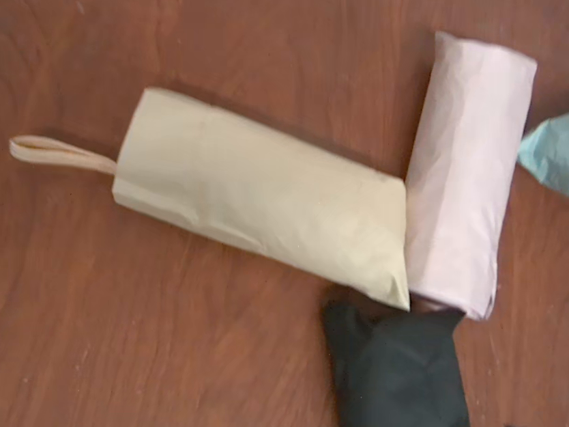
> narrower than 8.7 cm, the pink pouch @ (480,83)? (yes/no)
Yes
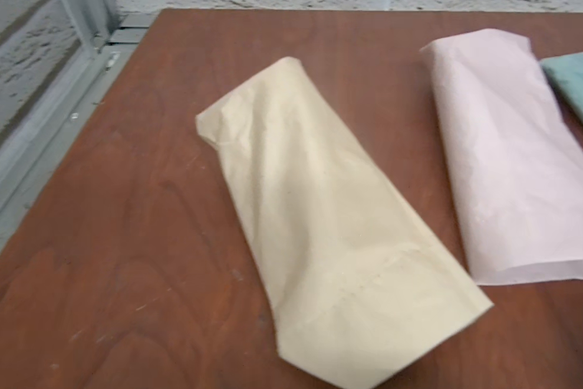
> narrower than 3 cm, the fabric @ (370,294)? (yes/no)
No
